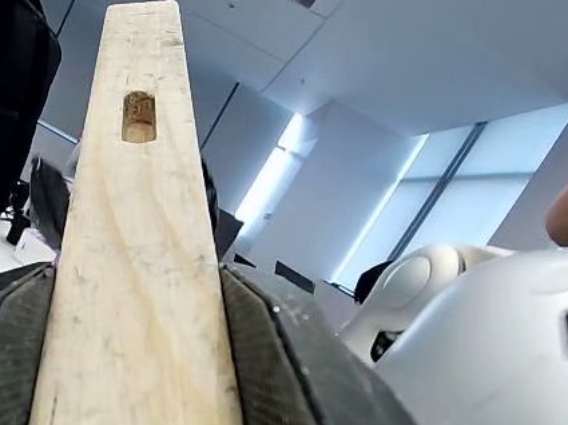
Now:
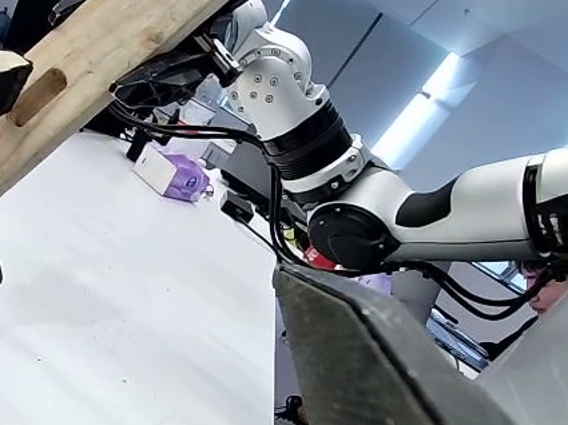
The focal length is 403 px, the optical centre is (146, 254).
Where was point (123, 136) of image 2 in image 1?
[3, 216]
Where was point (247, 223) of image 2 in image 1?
hidden
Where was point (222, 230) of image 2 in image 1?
hidden
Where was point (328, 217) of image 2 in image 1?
moved
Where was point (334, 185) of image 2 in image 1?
moved
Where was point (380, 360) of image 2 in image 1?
on the gripper
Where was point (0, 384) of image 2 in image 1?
out of view
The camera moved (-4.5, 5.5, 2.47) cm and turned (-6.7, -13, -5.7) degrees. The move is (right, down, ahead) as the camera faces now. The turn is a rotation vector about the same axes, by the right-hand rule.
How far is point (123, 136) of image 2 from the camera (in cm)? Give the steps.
Match in image 1: (3, 216)
Lens distortion: small
Without the rotation = (3, 216) rotated by (6.7, 13, 5.7) degrees = (105, 162)
Shift in y = 162 − 136 = 26 px
Pixels from centre = 162 − 254 = -92 px
Depth = (focal length × move down − pixels from centre × move ahead) ÷ shift = (403 × 5.5 − (-92) × 2.47) ÷ 26 = (2216.5 − (-227.24)) ÷ 26 = 2443.74 ÷ 26 = 94.0 cm
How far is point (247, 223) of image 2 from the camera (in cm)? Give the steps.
Match in image 1: hidden, so can't triangulate
Depth ≈ 90.1 cm
